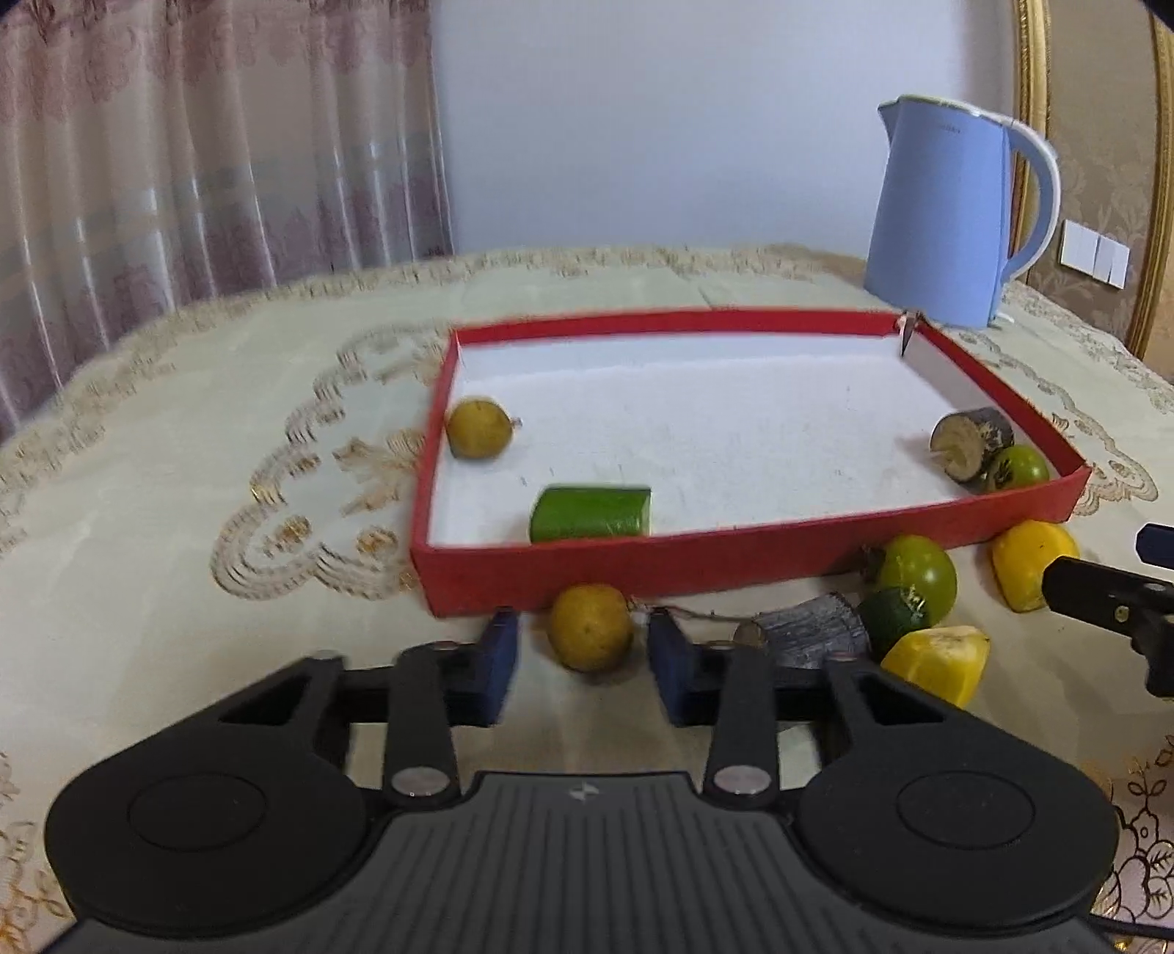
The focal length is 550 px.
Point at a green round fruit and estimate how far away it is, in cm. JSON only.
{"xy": [1018, 467], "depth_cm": 19.8}
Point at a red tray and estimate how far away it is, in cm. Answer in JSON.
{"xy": [734, 562], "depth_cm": 17.6}
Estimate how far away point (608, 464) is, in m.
0.249
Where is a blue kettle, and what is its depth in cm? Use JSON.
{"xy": [947, 213], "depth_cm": 39.5}
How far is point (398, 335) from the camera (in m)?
0.396
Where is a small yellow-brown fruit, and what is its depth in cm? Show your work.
Position in the image: (479, 428)
Endpoints: (480, 397), (480, 460)
Size in the image = 460 - 397 = 63 px
True size ≈ 2.9 cm
Distance from the camera = focal length × true size / size in the image = 550 × 2.9 / 63 = 25.3 cm
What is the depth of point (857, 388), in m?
0.312
